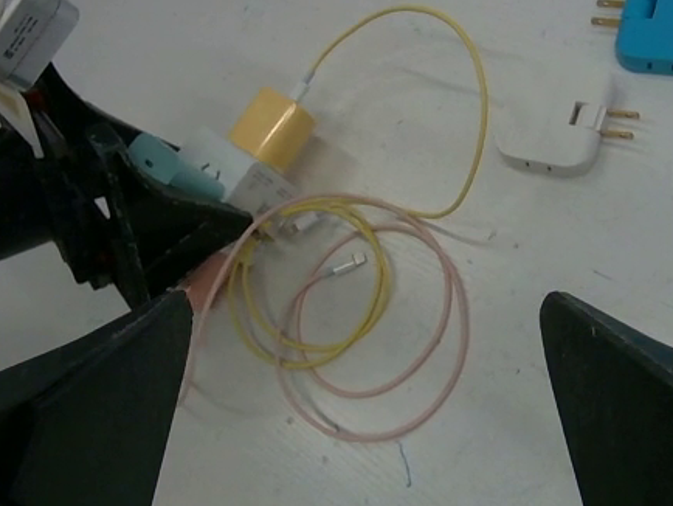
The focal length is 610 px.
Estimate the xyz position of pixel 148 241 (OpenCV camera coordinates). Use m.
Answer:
(-0.098, -0.006, 0.324)

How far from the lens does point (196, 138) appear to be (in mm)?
387

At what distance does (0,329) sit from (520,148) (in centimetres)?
42.8

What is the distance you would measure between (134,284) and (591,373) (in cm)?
25.1

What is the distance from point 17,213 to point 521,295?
0.838 ft

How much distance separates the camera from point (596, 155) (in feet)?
1.076

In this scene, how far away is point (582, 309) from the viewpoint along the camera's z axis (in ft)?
0.403

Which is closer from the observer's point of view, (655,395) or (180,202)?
(655,395)

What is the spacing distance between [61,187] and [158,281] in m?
0.076

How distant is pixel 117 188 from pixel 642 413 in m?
0.257

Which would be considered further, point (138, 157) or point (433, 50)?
point (433, 50)

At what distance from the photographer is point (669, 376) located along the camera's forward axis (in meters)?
0.088

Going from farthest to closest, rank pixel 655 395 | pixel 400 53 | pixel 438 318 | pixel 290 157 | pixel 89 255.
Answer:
pixel 400 53, pixel 290 157, pixel 438 318, pixel 89 255, pixel 655 395

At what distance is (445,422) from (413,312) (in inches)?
2.49

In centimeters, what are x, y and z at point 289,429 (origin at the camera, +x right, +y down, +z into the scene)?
(-2.7, 10.3, 36.4)

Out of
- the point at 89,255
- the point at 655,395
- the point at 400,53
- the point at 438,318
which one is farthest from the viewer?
the point at 400,53

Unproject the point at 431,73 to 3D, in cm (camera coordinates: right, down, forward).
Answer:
(6.2, -11.7, 39.3)

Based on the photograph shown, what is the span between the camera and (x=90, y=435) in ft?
0.334

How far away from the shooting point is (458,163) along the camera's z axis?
36.5cm

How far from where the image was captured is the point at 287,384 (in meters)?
0.373

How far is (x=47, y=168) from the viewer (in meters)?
0.284

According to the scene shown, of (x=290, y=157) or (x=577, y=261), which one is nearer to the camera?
(x=577, y=261)

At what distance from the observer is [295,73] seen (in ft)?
1.460
